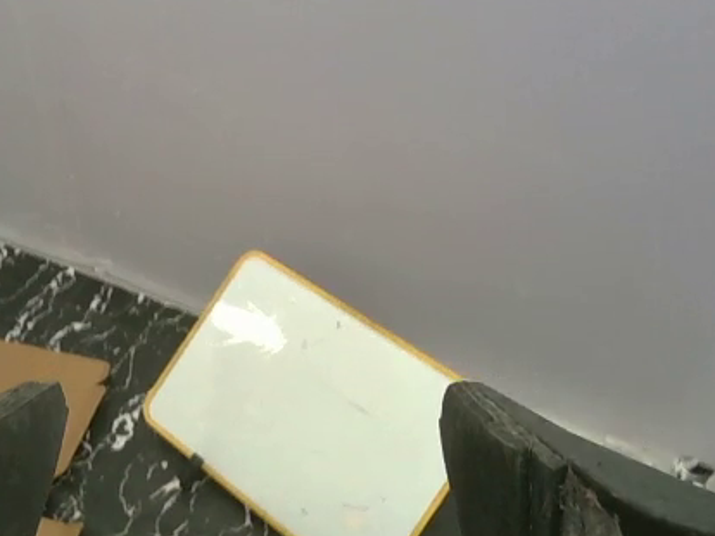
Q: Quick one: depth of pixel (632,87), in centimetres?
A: Its depth is about 53.2 cm.
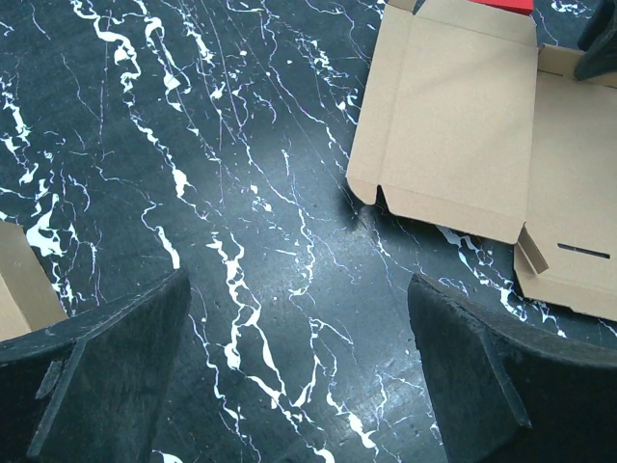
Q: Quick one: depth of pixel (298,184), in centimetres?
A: Its depth is about 35.1 cm.
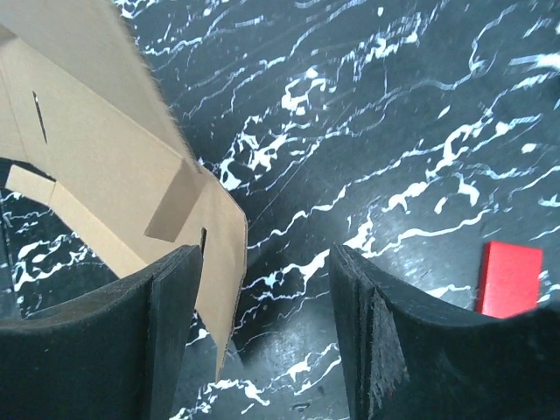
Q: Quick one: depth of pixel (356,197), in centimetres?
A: Its depth is about 25.4 cm.
